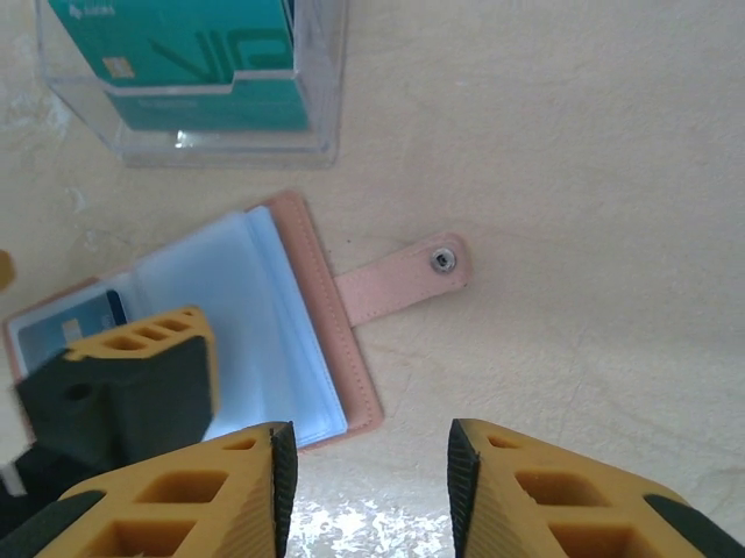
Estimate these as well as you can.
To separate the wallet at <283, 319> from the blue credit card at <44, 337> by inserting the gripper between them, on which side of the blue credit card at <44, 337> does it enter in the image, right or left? right
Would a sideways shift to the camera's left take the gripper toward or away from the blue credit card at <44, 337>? toward
